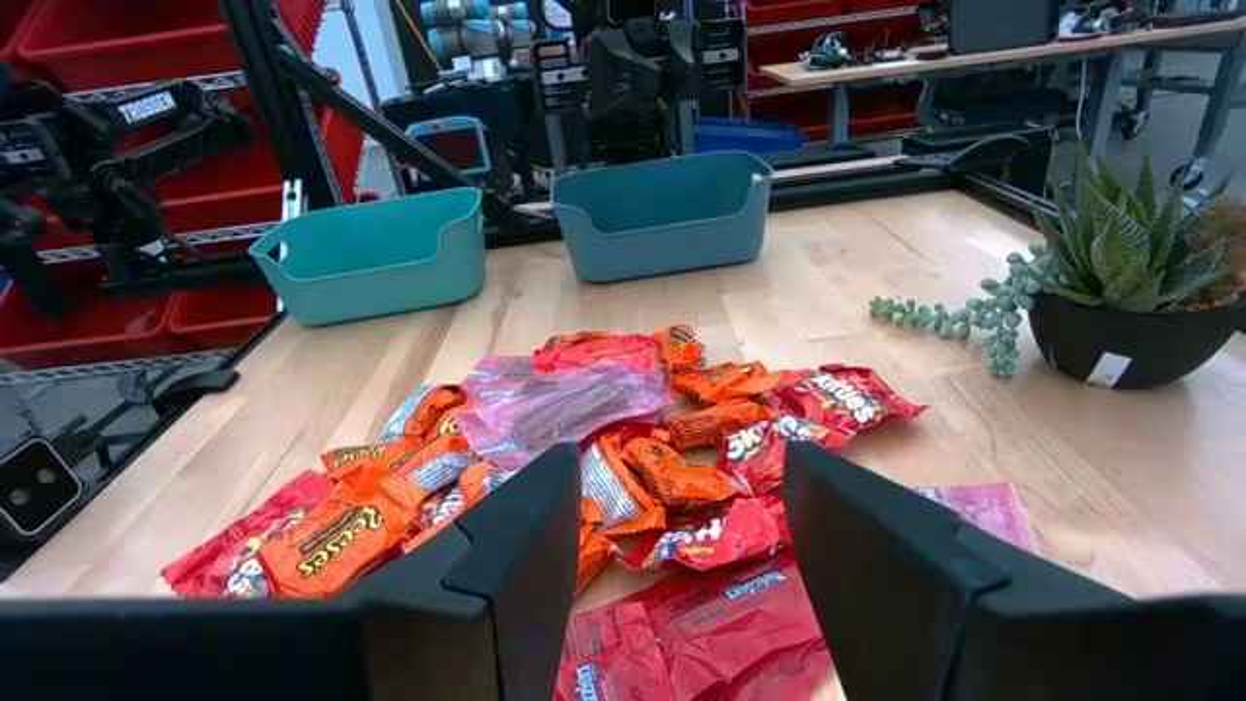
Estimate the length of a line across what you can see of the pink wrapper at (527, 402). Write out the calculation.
Actual size ≈ 10.0 cm
Edge pixels: (462, 429), (617, 366)
Apparent size = √((617 − 462)² + (429 − 366)²) = 167 px
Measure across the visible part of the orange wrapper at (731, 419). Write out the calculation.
Actual size ≈ 5.5 cm
Edge pixels: (673, 434), (769, 410)
Apparent size = √((769 − 673)² + (434 − 410)²) = 99 px
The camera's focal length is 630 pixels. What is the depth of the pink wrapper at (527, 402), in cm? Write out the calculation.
Depth = focal length × actual size ÷ apparent size = 630 × 10.0 ÷ 167 = 37.7 cm
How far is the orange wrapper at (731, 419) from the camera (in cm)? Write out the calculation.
Depth = focal length × actual size ÷ apparent size = 630 × 5.5 ÷ 99 = 35.0 cm
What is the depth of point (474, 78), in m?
2.880
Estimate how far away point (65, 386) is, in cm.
242.7
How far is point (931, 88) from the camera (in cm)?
334.5
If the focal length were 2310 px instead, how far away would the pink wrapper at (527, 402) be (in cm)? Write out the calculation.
Depth = focal length × actual size ÷ apparent size = 2310 × 10.0 ÷ 167 = 138.3 cm
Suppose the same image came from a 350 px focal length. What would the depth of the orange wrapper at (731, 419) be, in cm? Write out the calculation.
Depth = focal length × actual size ÷ apparent size = 350 × 5.5 ÷ 99 = 19.4 cm
